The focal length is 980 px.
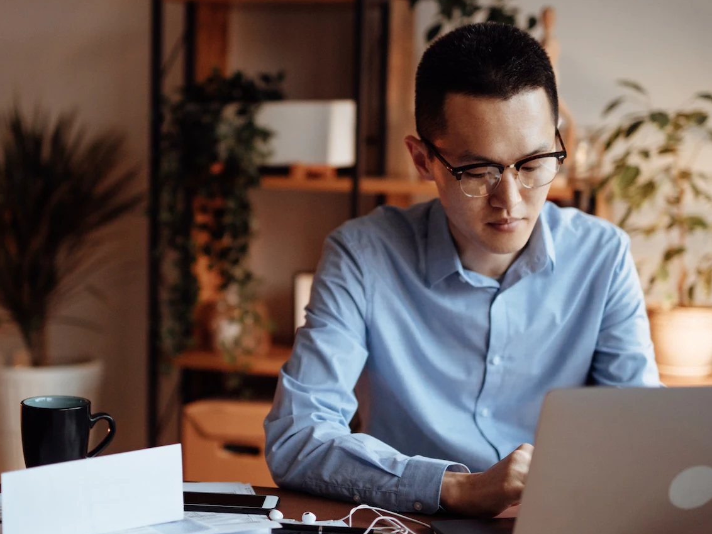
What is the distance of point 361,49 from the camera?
9.03 feet

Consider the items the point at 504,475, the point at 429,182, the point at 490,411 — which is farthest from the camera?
the point at 429,182

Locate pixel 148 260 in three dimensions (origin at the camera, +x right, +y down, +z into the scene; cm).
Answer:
(-67, -2, 312)

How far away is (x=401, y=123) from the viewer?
300cm

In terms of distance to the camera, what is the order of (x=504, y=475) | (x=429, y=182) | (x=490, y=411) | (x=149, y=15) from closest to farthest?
(x=504, y=475) < (x=490, y=411) < (x=429, y=182) < (x=149, y=15)

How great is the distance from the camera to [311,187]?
2.82 meters

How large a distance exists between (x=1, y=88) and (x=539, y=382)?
2.45 meters

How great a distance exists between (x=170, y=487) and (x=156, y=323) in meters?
1.85

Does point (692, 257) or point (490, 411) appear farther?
point (692, 257)

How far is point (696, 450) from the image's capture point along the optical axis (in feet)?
3.34

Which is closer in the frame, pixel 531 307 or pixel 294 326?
pixel 531 307

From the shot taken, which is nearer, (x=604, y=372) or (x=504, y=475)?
(x=504, y=475)

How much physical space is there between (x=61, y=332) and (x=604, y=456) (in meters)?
2.77

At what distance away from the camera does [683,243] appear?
2841mm

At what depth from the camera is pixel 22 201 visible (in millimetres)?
2989

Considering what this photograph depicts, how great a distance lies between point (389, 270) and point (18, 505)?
2.72 feet

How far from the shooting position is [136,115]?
3304mm

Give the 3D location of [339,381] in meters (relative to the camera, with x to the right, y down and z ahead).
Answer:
(-0.03, 0.18, 1.55)

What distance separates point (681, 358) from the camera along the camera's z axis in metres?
2.63

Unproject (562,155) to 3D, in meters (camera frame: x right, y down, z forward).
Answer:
(0.32, -0.17, 1.52)

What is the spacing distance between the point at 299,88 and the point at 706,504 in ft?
7.69

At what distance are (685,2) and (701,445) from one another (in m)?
2.15

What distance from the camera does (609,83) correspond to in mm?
2909
